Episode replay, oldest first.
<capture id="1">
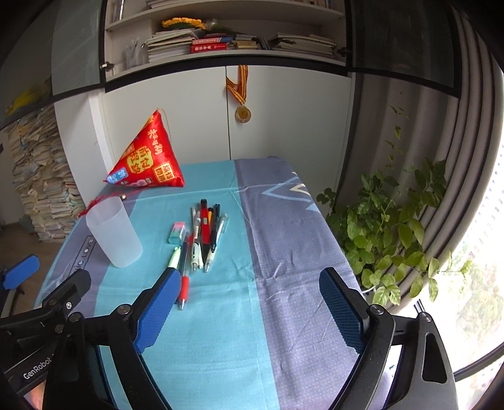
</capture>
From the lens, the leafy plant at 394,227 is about 0.487 m away.
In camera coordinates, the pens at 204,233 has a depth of 0.311 m.
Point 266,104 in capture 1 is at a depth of 0.648 m.
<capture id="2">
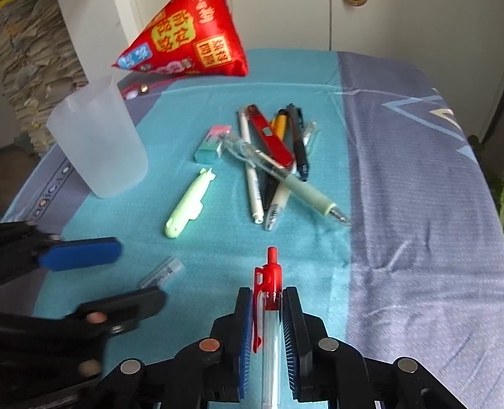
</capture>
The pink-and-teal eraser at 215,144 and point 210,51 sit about 0.187 m from each other.
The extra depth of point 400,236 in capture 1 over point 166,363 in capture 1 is 0.286 m.
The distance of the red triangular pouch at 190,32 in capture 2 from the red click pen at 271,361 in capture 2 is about 0.382 m.
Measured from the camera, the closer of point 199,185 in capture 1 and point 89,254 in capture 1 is point 89,254 in capture 1.
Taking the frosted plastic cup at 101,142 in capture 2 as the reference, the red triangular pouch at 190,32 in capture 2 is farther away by 0.116 m.
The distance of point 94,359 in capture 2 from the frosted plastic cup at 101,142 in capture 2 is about 0.168 m.
